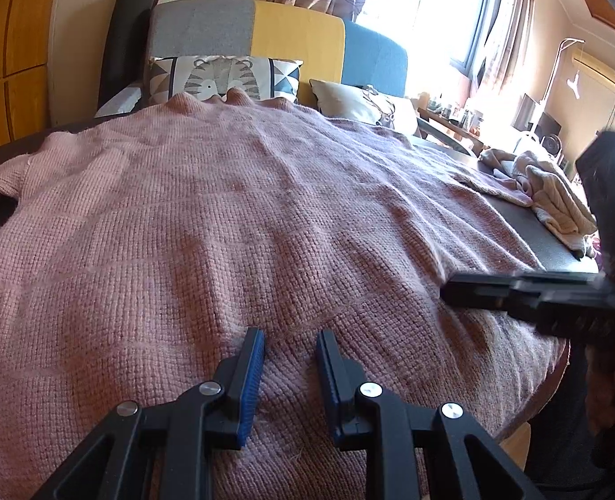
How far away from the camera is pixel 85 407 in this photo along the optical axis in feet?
0.220

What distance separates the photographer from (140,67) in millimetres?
685

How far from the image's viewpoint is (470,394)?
0.351 ft

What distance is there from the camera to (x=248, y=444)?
79mm

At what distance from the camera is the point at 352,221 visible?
19.6cm

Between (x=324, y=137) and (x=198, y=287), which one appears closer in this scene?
(x=198, y=287)

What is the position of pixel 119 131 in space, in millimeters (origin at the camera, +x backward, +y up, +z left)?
(-270, 159, 238)

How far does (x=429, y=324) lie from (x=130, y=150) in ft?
1.014

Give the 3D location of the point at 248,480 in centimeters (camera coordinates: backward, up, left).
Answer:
(-6.8, -7.9, 1.9)

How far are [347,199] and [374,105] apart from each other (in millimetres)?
880

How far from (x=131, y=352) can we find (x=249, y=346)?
0.052 metres

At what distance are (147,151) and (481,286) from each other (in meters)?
0.305

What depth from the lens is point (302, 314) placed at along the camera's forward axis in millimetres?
126

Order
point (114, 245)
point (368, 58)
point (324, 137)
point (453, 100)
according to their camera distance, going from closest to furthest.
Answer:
point (114, 245) < point (324, 137) < point (368, 58) < point (453, 100)

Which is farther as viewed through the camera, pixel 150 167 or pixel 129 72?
pixel 129 72

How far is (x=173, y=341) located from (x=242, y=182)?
0.474ft

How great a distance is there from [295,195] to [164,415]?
0.173 meters

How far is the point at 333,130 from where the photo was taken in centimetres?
37.4

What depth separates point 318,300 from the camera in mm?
134

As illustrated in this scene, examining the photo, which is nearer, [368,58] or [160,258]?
[160,258]

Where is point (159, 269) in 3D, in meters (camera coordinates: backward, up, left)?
(-0.130, -0.010, 0.078)

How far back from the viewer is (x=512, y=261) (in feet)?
0.667

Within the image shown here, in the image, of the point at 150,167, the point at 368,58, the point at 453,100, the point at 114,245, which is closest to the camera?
the point at 114,245
